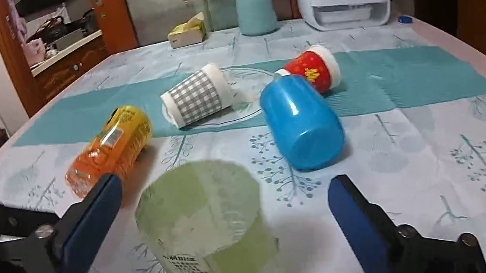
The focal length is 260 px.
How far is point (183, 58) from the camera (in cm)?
67.9
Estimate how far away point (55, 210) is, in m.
0.258
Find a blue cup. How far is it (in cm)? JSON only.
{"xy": [308, 132], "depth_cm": 22.4}
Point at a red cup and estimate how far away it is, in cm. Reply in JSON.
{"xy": [317, 64], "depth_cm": 33.6}
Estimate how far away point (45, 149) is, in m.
0.402
